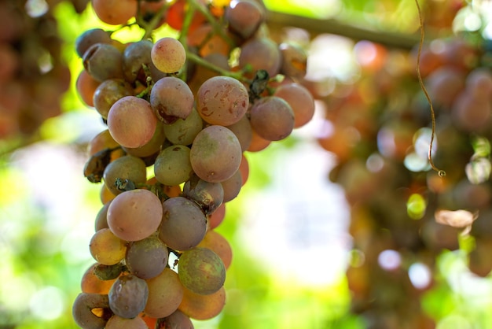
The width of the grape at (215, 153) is 1.8 cm.
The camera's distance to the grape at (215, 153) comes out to 26.4 cm.
